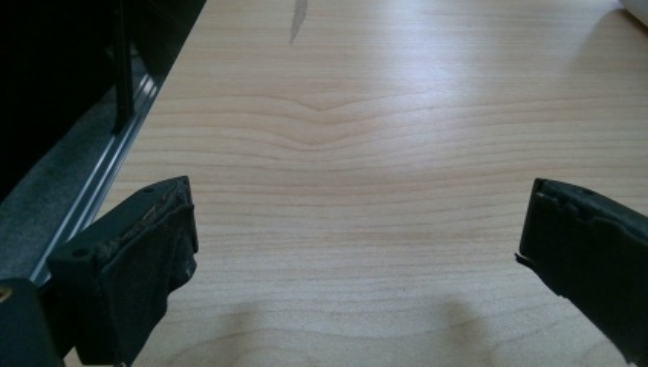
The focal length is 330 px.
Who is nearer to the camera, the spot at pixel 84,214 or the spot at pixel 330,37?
The spot at pixel 330,37
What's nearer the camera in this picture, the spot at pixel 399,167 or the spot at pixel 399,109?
The spot at pixel 399,167
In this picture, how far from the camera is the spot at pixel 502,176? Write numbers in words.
Fifteen centimetres
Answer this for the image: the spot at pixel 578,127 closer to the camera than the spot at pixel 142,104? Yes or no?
Yes
